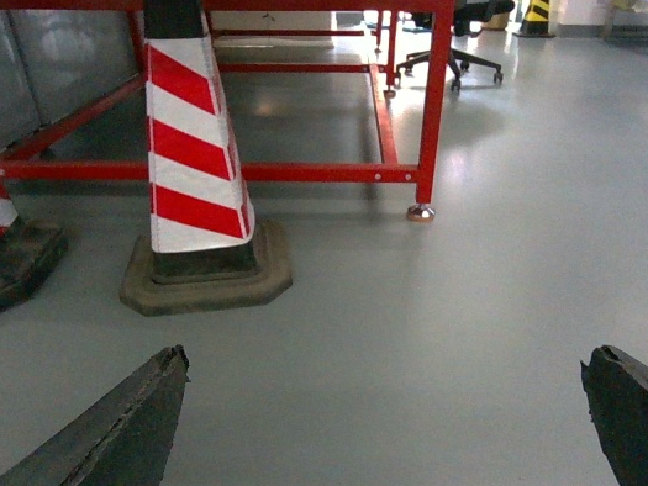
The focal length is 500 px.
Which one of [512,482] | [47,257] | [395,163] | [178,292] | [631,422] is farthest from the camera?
[395,163]

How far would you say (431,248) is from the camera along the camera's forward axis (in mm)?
1273

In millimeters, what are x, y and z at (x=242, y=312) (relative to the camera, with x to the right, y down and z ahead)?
(-171, 148, 1047)

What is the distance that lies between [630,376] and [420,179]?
1303 mm

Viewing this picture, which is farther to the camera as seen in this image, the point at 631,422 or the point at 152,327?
the point at 152,327

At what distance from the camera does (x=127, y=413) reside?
81 millimetres

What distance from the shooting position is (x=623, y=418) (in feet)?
0.273

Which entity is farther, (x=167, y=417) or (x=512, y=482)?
(x=512, y=482)

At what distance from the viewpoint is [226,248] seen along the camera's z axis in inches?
42.61

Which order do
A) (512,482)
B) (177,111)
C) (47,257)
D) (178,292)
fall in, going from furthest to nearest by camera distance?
(47,257) > (178,292) > (177,111) > (512,482)

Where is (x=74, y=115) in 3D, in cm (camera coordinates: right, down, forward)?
(-90.5, -46.5, 182.2)

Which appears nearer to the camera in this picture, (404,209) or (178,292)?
(178,292)

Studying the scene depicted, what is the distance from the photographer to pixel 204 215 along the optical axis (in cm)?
104.4

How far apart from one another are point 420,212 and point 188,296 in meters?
0.692

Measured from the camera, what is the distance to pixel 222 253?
3.562 ft

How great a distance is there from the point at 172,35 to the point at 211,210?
1.119 feet

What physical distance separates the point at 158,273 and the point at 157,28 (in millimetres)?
491

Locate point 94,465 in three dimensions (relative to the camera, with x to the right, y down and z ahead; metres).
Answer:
(-0.034, 0.033, 0.073)

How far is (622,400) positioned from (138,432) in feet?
0.273

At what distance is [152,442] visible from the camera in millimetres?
89

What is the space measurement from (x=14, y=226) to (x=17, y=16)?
972 millimetres

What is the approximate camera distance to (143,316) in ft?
3.421

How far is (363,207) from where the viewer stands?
1484 millimetres
